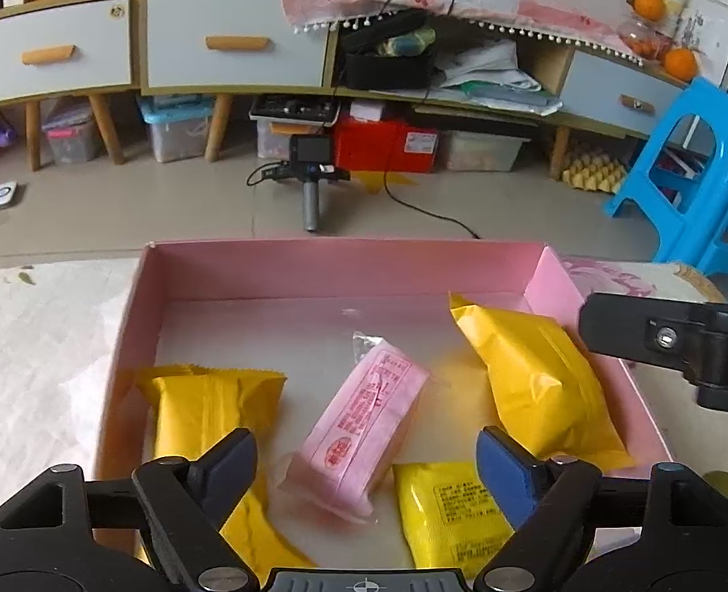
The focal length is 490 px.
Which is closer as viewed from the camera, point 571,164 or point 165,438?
point 165,438

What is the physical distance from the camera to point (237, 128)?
1.080 meters

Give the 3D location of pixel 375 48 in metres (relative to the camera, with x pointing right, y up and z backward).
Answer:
(0.021, 0.501, -0.899)

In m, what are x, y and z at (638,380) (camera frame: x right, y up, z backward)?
(0.189, -0.056, -0.294)

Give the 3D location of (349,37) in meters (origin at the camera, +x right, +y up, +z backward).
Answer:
(-0.029, 0.514, -0.878)

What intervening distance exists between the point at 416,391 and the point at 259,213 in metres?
0.773

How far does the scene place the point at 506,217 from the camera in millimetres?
1062

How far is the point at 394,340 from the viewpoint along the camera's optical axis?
0.287 m

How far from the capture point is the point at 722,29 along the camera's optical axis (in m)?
0.935

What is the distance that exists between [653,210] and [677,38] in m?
0.639

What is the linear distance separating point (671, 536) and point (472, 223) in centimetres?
99.3

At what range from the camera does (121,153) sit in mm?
997

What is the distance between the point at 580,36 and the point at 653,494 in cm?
115.1

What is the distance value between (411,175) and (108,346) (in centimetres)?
95.0

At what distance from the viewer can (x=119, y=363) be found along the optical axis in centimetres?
19.8

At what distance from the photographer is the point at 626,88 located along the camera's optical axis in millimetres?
1021

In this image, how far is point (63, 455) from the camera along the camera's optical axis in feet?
0.661

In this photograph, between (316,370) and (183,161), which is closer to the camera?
(316,370)

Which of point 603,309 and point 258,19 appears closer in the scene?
point 603,309

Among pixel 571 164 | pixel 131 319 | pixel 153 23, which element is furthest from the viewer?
pixel 571 164

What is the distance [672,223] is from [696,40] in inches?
25.57

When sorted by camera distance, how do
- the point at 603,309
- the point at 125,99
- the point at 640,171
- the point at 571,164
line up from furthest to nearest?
the point at 571,164 > the point at 640,171 > the point at 125,99 > the point at 603,309

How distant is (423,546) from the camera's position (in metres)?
0.180
